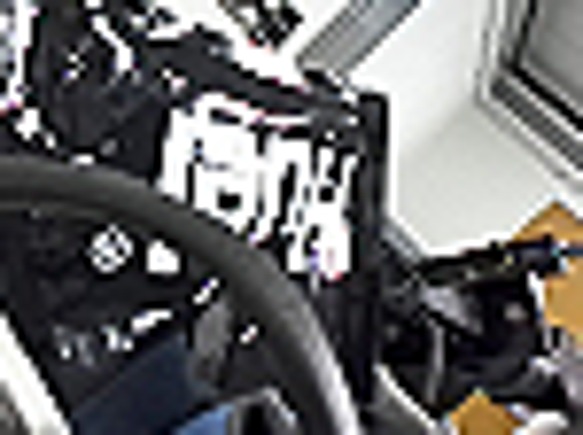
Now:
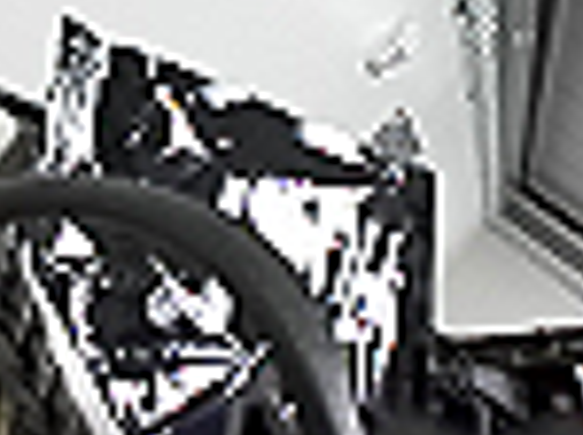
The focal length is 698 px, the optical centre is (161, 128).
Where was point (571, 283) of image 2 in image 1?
[546, 159]
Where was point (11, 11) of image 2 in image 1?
out of view
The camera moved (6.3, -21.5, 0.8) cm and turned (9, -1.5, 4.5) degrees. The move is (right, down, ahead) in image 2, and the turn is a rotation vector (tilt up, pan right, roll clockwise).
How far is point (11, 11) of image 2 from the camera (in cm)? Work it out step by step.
Match in image 1: out of view, so can't triangulate
Depth: about 71.4 cm
